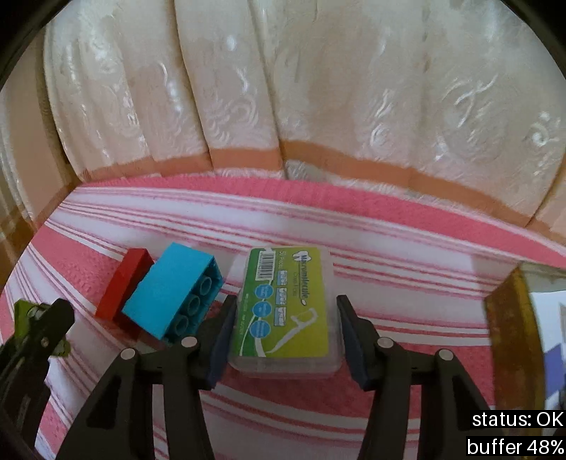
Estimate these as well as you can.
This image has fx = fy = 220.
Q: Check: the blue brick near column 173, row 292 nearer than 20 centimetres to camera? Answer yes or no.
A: Yes.
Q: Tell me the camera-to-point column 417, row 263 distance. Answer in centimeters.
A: 16.5
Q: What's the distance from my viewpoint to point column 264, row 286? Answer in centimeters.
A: 11.4
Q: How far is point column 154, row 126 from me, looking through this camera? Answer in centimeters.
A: 21.3
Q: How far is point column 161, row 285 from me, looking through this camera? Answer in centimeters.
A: 11.7
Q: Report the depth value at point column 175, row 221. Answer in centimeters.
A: 20.6
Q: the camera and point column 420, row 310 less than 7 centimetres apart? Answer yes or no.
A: No.
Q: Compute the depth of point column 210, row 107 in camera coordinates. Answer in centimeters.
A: 18.8
